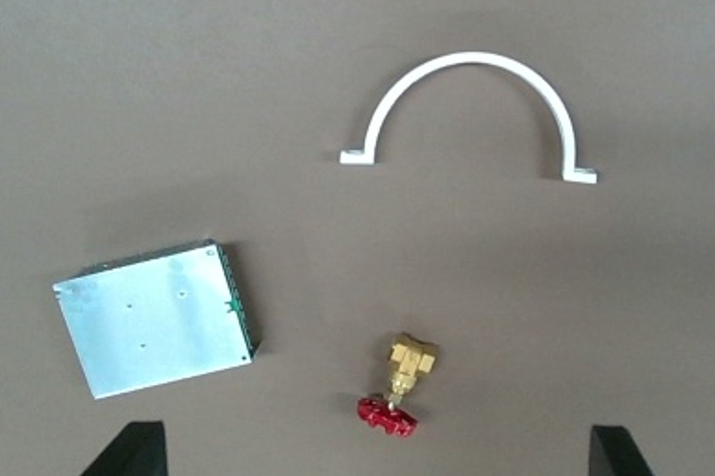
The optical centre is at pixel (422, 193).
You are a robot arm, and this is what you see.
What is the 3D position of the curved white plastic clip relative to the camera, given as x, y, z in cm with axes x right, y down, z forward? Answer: [3.5, -10.0, 53.6]
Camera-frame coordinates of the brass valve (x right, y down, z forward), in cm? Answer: [-1.4, 15.7, 57.8]
